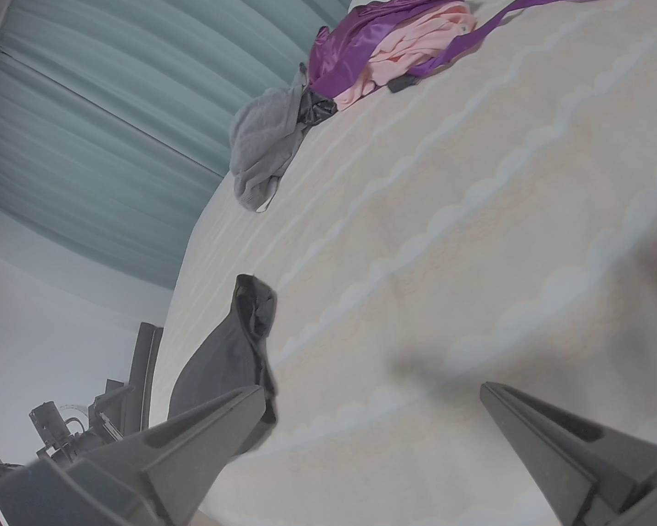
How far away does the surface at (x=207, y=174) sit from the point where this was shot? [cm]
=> 160.1 centimetres
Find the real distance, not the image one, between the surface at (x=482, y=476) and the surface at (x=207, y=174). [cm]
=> 194.2 centimetres
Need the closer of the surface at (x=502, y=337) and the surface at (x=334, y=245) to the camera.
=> the surface at (x=502, y=337)
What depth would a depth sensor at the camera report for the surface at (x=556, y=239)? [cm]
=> 8.2 centimetres
